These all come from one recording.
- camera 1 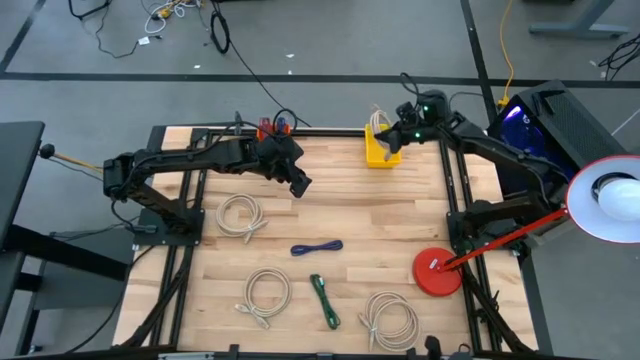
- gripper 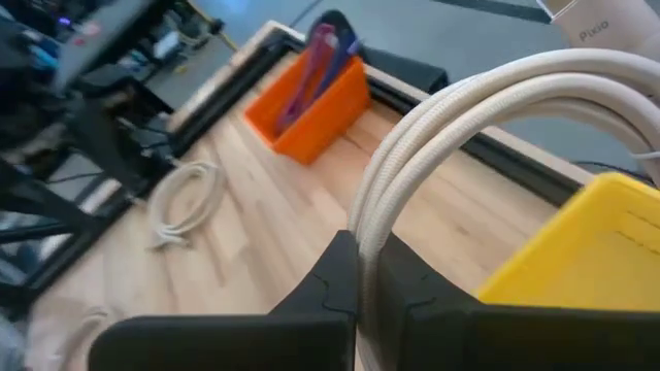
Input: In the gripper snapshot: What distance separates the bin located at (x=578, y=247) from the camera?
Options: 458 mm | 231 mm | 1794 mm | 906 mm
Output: 231 mm
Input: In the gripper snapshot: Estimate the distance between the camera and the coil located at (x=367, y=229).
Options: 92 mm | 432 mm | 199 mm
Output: 92 mm
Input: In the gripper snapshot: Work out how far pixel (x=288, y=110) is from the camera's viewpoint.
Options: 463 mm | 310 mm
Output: 463 mm
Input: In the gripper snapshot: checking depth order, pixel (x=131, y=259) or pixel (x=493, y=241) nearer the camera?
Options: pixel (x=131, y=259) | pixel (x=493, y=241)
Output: pixel (x=493, y=241)
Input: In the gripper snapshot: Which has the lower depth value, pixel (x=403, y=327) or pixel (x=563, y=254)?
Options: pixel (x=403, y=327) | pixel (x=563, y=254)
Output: pixel (x=403, y=327)
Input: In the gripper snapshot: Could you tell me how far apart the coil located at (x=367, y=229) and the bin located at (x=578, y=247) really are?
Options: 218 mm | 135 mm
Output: 218 mm
